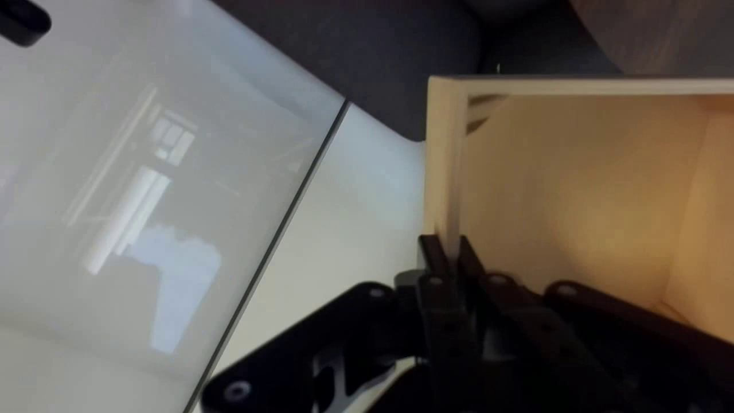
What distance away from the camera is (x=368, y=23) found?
110.9cm

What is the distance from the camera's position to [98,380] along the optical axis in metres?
1.27

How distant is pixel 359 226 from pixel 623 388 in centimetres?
131.7

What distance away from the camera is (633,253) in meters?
0.23

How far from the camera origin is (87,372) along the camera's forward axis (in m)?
1.25

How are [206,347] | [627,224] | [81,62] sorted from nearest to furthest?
[627,224] → [81,62] → [206,347]

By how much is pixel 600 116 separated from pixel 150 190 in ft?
4.04

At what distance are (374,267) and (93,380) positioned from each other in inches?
36.08

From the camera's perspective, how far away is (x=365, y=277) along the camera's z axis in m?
1.44

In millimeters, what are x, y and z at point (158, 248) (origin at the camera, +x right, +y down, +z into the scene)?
(-619, 115, 1234)

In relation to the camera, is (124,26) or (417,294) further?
(124,26)

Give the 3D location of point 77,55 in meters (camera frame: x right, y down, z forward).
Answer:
(-0.739, -0.389, 1.066)

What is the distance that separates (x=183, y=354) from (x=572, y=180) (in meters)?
1.40

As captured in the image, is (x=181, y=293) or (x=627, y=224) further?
(x=181, y=293)

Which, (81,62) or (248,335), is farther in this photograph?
(248,335)

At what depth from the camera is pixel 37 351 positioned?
1.19 m

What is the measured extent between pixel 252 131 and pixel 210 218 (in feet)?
0.95

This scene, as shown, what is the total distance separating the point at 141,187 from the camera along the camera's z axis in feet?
3.89

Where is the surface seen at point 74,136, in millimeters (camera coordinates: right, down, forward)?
(-773, -190, 1103)

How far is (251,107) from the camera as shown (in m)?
1.23

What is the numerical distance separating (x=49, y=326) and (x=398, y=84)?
3.933 feet

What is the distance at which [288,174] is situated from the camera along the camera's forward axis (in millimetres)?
1304

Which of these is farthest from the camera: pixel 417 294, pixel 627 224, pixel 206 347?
pixel 206 347
